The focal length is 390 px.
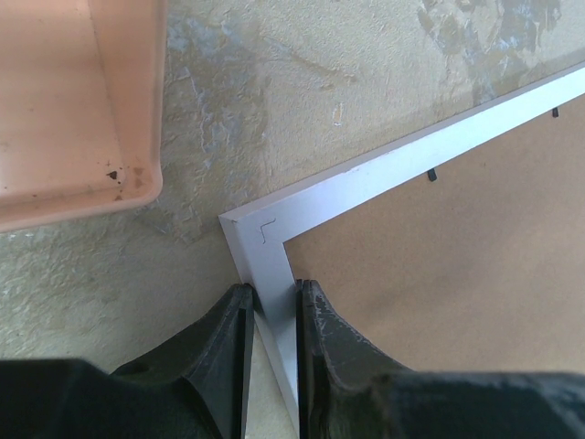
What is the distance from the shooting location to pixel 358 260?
0.168 m

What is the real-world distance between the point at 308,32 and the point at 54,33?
0.087m

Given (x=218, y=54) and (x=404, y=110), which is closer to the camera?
(x=218, y=54)

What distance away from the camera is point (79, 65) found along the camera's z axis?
115 mm

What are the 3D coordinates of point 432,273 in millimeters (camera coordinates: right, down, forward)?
(69, 27, 193)

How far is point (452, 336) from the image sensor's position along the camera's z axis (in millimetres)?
207

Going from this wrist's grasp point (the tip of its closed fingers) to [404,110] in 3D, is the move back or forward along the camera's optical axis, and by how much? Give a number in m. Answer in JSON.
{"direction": "forward", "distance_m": 0.035}

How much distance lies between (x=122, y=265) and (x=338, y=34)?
12.2 cm

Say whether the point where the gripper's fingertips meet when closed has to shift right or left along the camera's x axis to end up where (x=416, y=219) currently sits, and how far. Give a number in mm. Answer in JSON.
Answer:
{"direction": "right", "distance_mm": 63}

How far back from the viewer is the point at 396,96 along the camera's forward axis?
0.180m

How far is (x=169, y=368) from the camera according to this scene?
7.1cm

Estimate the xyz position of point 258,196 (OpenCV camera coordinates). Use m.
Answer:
(-0.013, -0.009, 0.151)

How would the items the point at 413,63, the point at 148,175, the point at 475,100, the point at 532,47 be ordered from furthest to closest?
the point at 532,47, the point at 475,100, the point at 413,63, the point at 148,175

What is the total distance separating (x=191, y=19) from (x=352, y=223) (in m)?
0.095

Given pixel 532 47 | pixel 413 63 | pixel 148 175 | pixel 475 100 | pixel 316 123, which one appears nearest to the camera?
pixel 148 175

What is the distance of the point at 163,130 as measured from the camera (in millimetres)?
131

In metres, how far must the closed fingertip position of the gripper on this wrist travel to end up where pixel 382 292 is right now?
0.055

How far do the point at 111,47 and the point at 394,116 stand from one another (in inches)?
4.68

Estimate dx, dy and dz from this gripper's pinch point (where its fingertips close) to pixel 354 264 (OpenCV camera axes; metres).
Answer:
(0.032, -0.007, 0.019)

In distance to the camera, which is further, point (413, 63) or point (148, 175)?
point (413, 63)

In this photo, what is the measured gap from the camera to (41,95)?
112 millimetres

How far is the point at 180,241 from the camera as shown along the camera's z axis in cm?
13.8

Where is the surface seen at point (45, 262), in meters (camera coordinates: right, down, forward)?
(-0.074, 0.013, 0.118)

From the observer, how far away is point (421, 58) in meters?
0.185

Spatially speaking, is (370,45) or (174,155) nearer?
(174,155)

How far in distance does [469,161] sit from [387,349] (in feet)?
0.330

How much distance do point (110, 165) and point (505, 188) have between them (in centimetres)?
19.4
